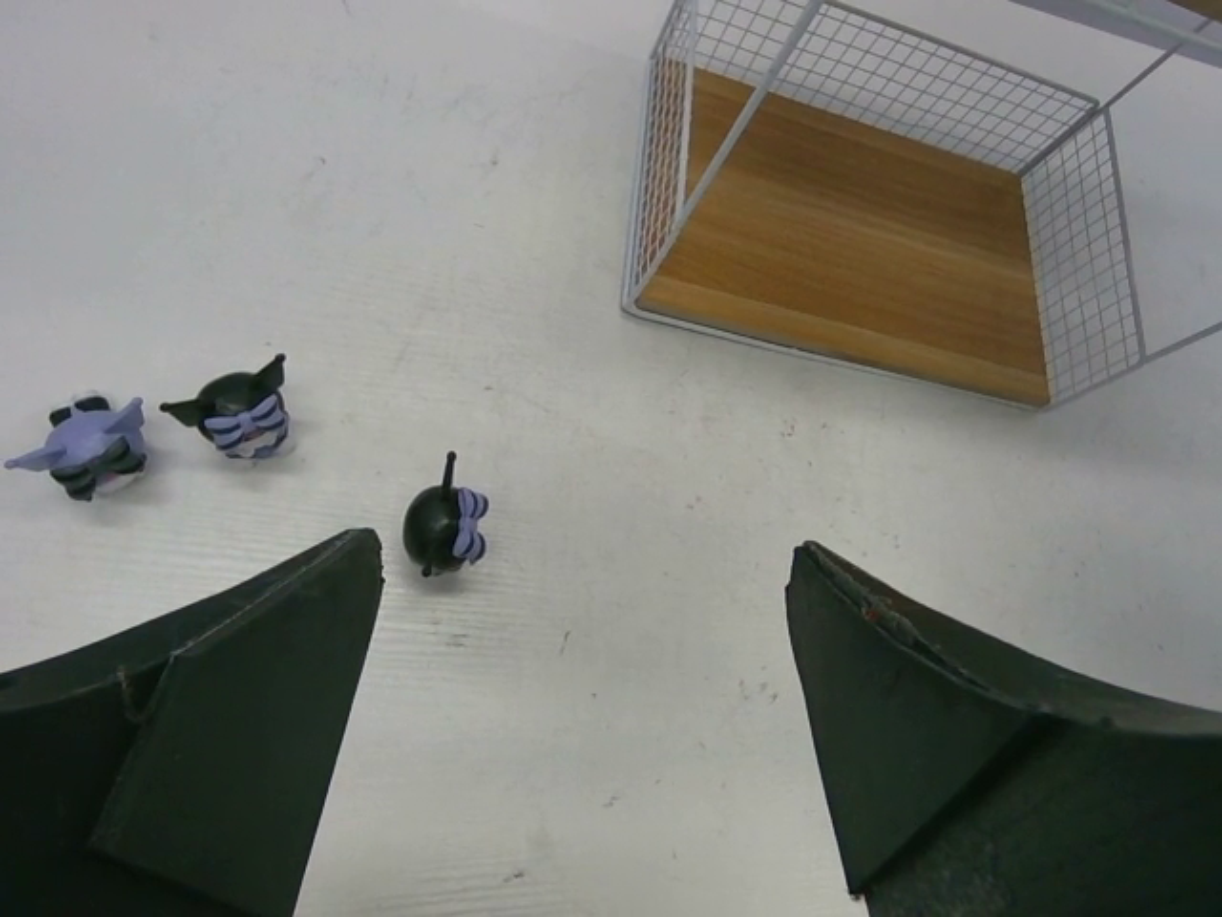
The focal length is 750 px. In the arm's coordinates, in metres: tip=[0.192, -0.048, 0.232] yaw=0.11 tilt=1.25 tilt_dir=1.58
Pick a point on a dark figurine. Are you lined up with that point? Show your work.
Dark figurine: pixel (443, 539)
Spot straight below the gripper: (462, 657)
Offset right in the image ≈ -0.017 m
Offset up in the image ≈ 0.042 m
Image right, in the arm's axes = (cos(yaw), sin(yaw)) = (cos(0.11), sin(0.11)) = (0.994, 0.110)
Image up, in the arm's axes = (-sin(yaw), cos(yaw)) = (-0.110, 0.994)
Move = offset right × image right + offset up × image up = -0.017 × (0.994, 0.110) + 0.042 × (-0.110, 0.994) = (-0.022, 0.040) m
Goal = tip + move = (0.192, -0.048) + (-0.022, 0.040) = (0.170, -0.008) m
Distance to move = √((-0.022)² + 0.040²) = 0.046 m
Lined up (within 0.02 m)? 0.046 ≥ 0.02, so no
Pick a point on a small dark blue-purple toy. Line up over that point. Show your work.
Small dark blue-purple toy: pixel (96, 453)
Spot straight below the gripper: (462, 657)
Offset right in the image ≈ -0.156 m
Offset up in the image ≈ 0.069 m
Image right, in the arm's axes = (cos(yaw), sin(yaw)) = (cos(0.11), sin(0.11)) = (0.994, 0.110)
Image up, in the arm's axes = (-sin(yaw), cos(yaw)) = (-0.110, 0.994)
Move = offset right × image right + offset up × image up = -0.156 × (0.994, 0.110) + 0.069 × (-0.110, 0.994) = (-0.163, 0.051) m
Goal = tip + move = (0.192, -0.048) + (-0.163, 0.051) = (0.029, 0.003) m
Distance to move = √((-0.163)² + 0.051²) = 0.171 m
Lined up already (within 0.02 m)? 0.171 ≥ 0.02, so no
